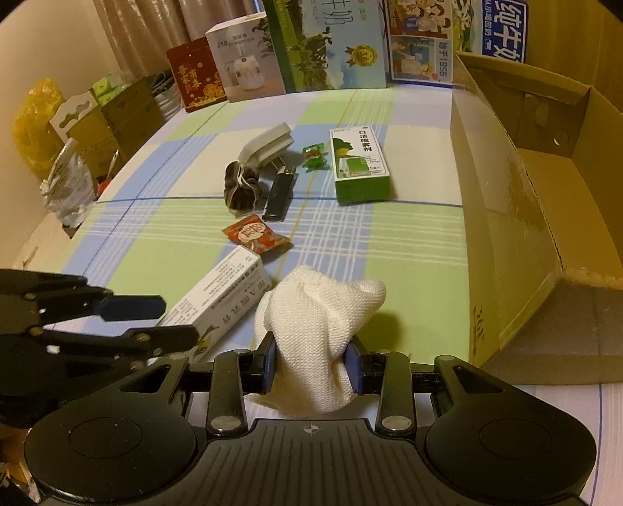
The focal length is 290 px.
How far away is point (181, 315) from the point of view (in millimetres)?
205

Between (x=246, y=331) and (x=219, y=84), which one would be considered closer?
(x=246, y=331)

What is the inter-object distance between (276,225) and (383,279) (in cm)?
12.8

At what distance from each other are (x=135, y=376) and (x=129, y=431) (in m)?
0.029

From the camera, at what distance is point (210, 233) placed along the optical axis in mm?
316

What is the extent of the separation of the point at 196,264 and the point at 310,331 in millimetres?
204

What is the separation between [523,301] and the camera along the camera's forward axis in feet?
0.331

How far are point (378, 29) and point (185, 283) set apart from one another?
1.692ft

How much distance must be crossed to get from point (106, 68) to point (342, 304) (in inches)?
86.73

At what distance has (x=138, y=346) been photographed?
0.131 meters

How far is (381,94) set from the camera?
0.463 metres

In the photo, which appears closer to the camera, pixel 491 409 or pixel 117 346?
pixel 491 409

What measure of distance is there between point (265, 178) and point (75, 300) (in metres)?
0.270

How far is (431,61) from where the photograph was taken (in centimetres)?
42.5

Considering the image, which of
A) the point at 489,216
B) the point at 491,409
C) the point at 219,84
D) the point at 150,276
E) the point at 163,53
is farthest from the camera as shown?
the point at 163,53

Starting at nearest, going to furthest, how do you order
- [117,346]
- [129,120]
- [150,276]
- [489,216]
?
[117,346] < [489,216] < [150,276] < [129,120]

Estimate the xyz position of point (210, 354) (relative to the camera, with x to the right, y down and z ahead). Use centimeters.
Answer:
(-8.2, 7.1, 22.5)

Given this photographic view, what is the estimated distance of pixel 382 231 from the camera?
0.897ft

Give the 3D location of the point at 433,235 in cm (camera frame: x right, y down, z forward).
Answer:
(11.7, -3.2, 25.9)

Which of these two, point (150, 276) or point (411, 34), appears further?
point (411, 34)

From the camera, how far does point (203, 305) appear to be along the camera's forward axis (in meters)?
0.207

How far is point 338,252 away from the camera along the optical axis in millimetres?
268

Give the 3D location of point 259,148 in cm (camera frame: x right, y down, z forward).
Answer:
(-5.8, -14.0, 31.5)
